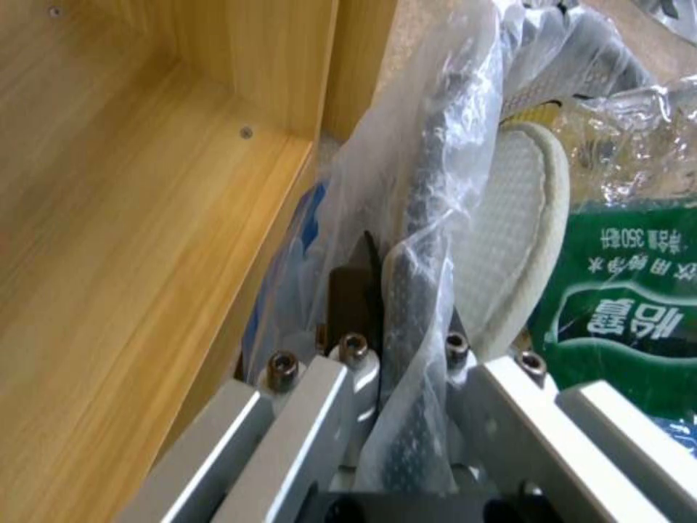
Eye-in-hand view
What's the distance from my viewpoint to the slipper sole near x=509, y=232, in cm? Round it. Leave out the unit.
14
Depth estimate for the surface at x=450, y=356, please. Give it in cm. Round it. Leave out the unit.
10
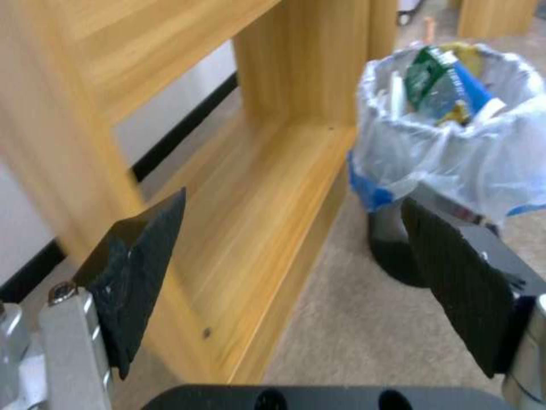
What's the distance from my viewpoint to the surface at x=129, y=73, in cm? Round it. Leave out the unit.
19
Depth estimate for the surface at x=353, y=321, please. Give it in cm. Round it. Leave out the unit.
54
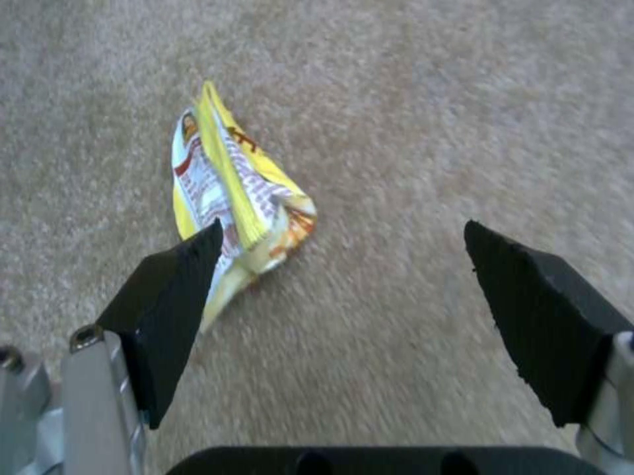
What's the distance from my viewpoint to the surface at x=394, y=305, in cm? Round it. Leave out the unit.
17
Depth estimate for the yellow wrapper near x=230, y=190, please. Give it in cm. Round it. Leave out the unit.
17
